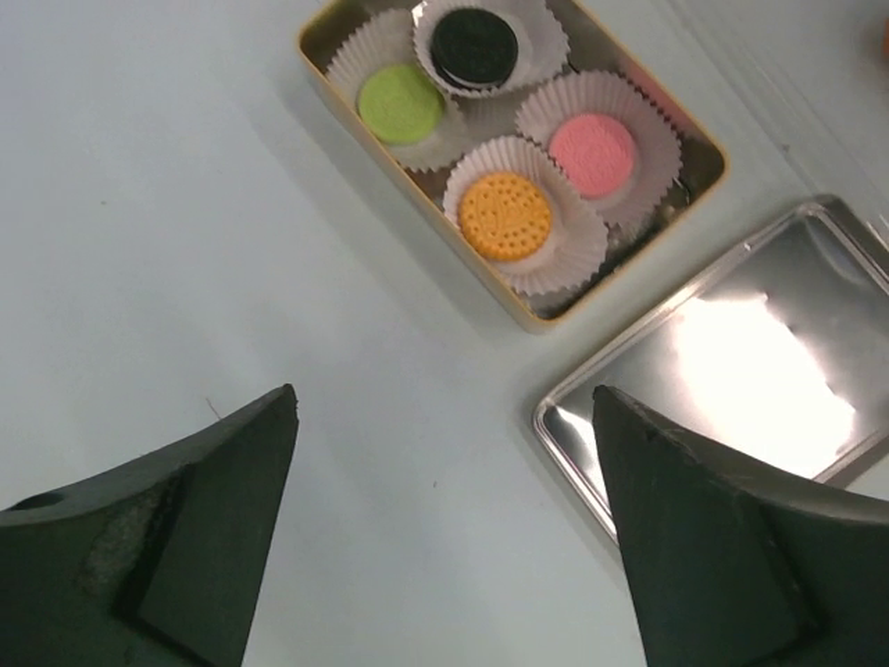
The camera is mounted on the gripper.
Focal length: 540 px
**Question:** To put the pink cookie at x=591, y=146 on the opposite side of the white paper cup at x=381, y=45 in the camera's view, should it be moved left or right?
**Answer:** left

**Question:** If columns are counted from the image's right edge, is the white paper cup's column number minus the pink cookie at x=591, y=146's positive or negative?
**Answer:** positive

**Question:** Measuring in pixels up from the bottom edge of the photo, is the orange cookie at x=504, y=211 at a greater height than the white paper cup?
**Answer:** no

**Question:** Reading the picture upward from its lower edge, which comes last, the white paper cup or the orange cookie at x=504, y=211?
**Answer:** the white paper cup

